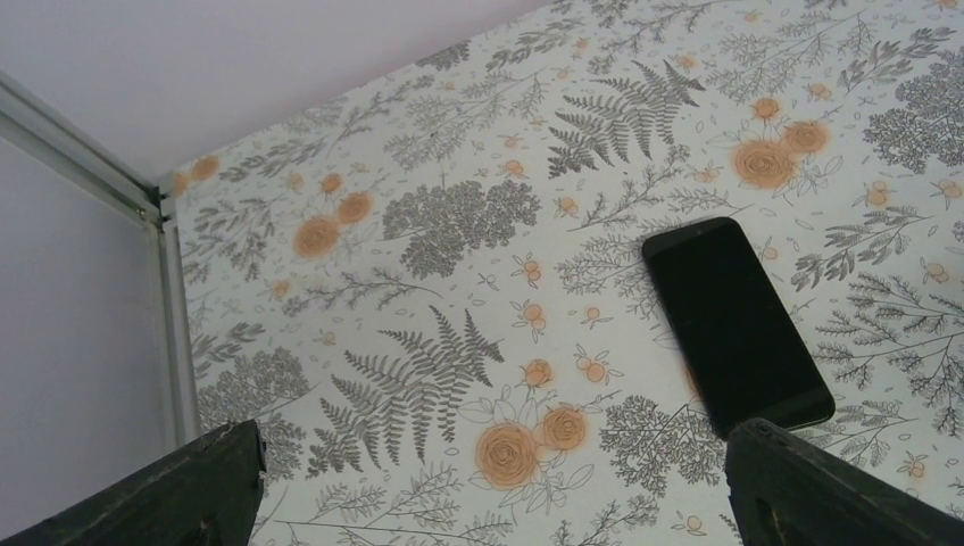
1. Compute the lateral displacement of the phone at column 757, row 380 from the center of the fingertips. Round it. Tell me briefly.
It comes to 17 centimetres right.
2. Camera distance of the phone at column 757, row 380? Round it. Tell me briefly.
30 centimetres from the camera.
